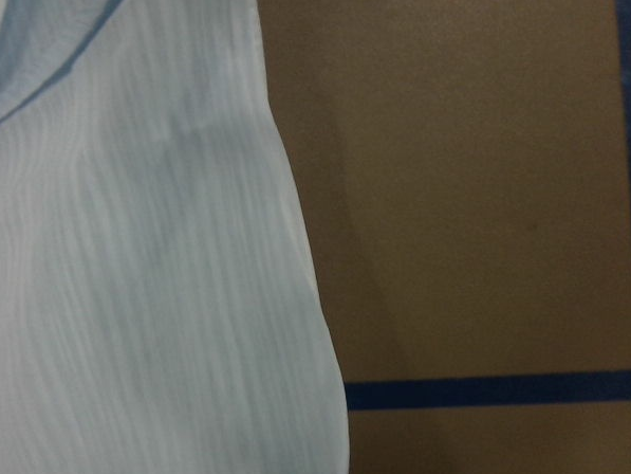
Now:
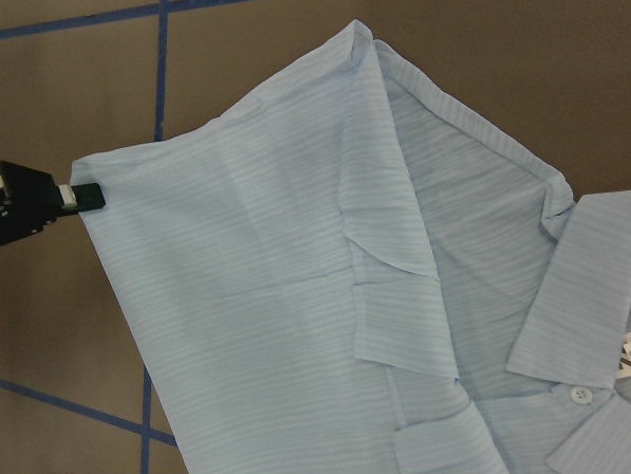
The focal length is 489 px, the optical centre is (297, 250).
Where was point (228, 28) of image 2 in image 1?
out of view
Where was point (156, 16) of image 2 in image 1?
out of view
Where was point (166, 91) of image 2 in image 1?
out of view
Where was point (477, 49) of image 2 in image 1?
out of view
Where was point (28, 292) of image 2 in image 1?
out of view
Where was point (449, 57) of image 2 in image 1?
out of view
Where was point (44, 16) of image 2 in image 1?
out of view
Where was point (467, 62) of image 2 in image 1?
out of view
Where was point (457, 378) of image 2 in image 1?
out of view
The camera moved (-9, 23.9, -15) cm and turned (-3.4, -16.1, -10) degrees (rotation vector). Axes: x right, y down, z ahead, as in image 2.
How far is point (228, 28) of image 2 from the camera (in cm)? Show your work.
In image 1: out of view, so can't triangulate
Depth ≈ 40.3 cm
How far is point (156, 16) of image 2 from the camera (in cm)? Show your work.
In image 1: out of view, so can't triangulate
Depth ≈ 43.3 cm
